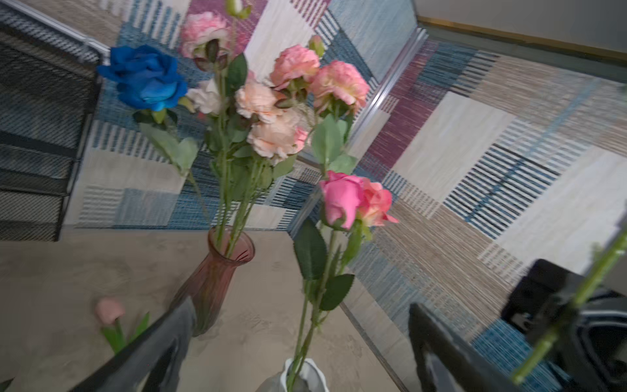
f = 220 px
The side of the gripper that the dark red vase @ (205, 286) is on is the left.
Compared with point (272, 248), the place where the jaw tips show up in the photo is lower.
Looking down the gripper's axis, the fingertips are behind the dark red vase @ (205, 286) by 24.0 cm.
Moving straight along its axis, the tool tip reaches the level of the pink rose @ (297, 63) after 26.3 cm.
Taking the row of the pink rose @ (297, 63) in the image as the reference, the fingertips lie below it.
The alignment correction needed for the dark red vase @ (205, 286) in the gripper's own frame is 18.9 cm to the left and 26.1 cm down.
